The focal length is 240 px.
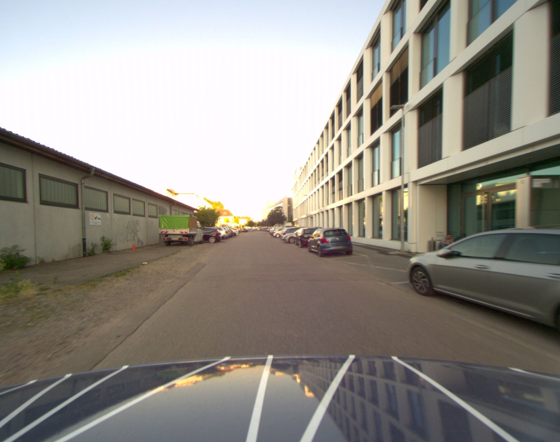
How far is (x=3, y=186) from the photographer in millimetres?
6604

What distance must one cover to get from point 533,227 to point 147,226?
1858 centimetres

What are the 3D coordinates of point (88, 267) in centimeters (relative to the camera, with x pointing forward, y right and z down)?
(817, -678, 164)

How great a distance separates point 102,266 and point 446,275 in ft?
33.7

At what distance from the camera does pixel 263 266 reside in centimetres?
1000

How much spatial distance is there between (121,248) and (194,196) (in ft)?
177

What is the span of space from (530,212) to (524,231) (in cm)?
50

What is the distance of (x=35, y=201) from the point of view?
759 centimetres

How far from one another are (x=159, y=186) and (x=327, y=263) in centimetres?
5522

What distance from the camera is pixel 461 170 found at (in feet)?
29.5

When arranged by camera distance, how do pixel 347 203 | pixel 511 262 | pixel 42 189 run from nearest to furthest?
1. pixel 511 262
2. pixel 42 189
3. pixel 347 203

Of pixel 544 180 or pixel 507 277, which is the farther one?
pixel 544 180

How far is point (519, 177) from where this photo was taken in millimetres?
9236

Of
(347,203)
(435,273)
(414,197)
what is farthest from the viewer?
(347,203)

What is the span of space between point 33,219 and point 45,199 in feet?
3.05

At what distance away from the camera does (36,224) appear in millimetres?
7589

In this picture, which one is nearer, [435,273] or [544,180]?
[435,273]

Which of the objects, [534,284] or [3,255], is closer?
[534,284]

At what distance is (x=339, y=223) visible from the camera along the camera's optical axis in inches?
986

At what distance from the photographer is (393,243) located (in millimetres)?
13208

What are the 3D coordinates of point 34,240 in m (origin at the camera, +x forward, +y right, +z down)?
(7.43, -7.93, 0.65)

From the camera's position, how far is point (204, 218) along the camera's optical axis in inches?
1322

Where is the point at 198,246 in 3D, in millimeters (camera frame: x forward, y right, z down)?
(17568, -6101, 1961)
